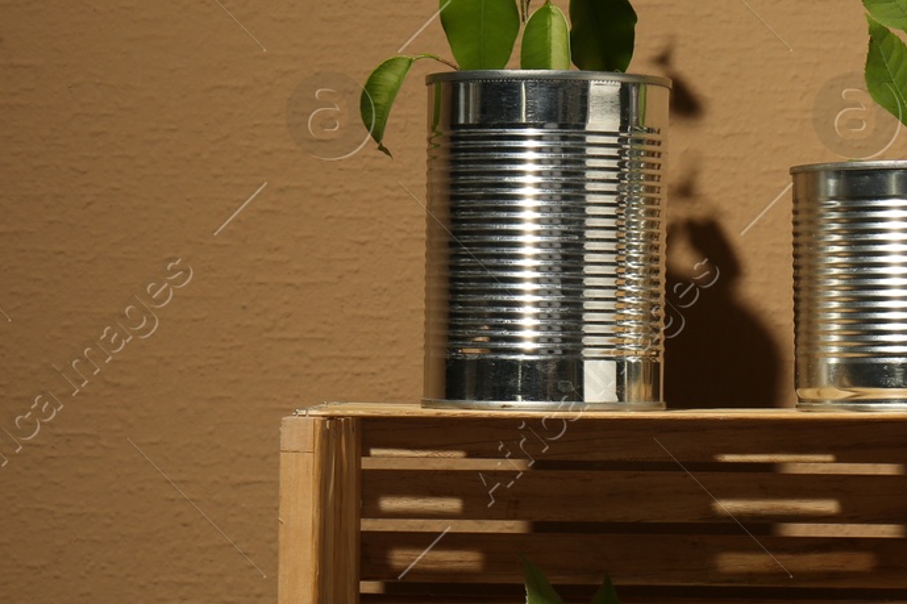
A gripper closing on the ribbed tin can at (546, 240) needs an opening of about 7.5 centimeters.
Looking through the camera, the ribbed tin can at (546, 240) is about 81.0 centimeters away.
From the ribbed tin can at (546, 240) to the wooden crate at (824, 569) it is 18.3 centimeters.
The length of the ribbed tin can at (546, 240) is about 10.5 centimeters.
